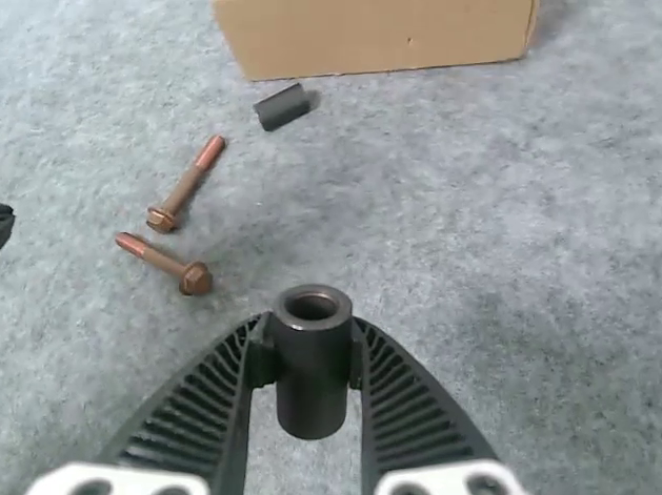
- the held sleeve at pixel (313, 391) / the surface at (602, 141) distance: 0.227 meters
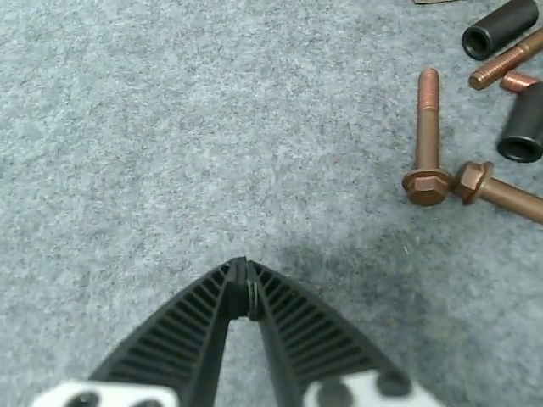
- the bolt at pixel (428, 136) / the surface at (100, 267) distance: 0.163 meters
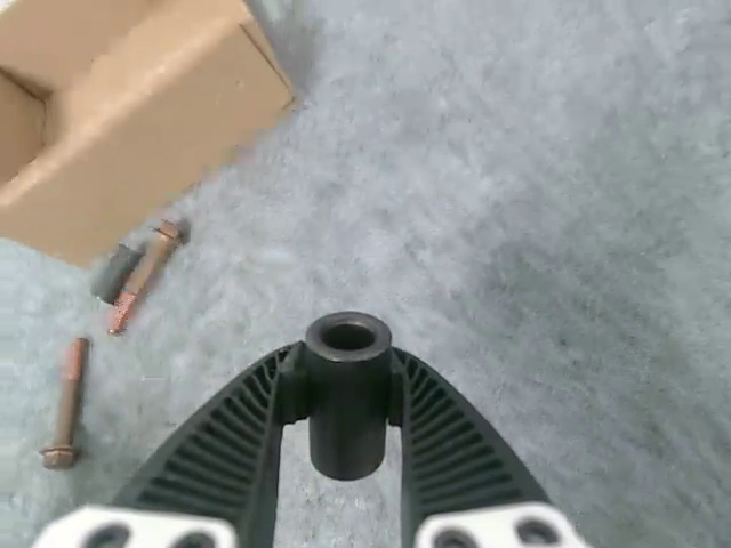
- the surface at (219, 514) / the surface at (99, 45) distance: 0.442 meters
